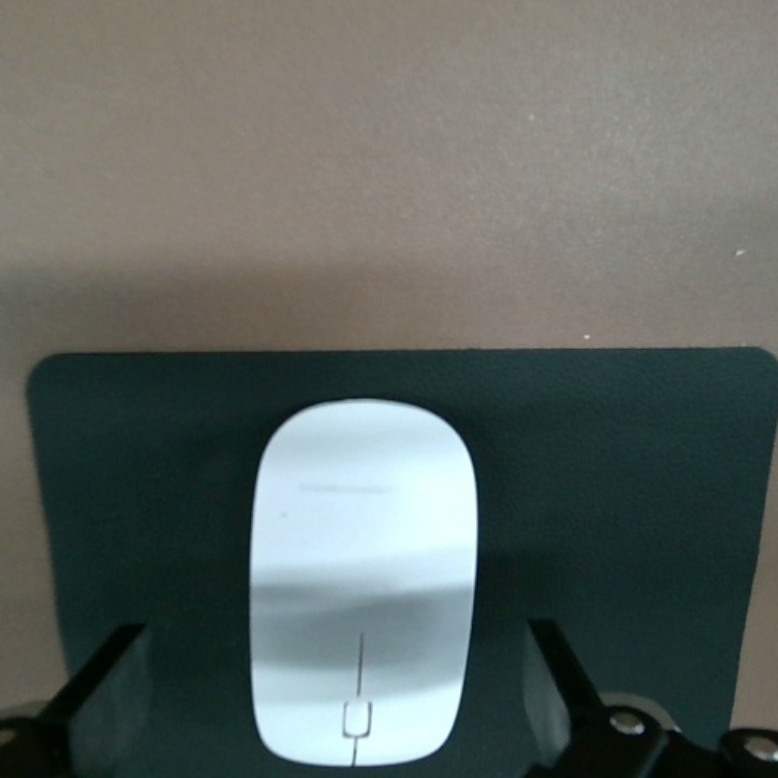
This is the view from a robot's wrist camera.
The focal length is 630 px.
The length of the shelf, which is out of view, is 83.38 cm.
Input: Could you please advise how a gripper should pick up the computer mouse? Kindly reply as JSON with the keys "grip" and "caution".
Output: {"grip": "Close the fingers gently on the left and right sides of the mouse", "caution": "Avoid squeezing hard or scraping its smooth surface"}
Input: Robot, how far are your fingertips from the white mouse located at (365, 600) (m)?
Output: 0.010 m
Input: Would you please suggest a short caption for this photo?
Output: White mouse on a dark pad
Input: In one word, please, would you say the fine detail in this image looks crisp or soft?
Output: Soft
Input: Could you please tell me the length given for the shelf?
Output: 83.38 cm
